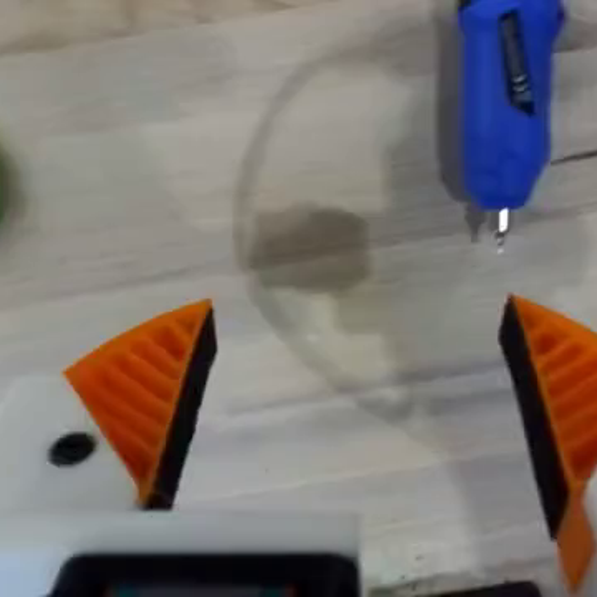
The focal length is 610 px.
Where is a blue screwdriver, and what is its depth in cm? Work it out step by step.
Pixel: (509, 27)
Endpoints: (461, 125), (549, 125)
Apparent size = 549 - 461 = 88 px
Actual size ≈ 4.4 cm
Distance = focal length × actual size / apparent size = 610 × 4.4 / 88 = 30.5 cm
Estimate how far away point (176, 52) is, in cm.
33.6
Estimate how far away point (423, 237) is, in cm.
35.9
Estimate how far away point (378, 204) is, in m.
0.354
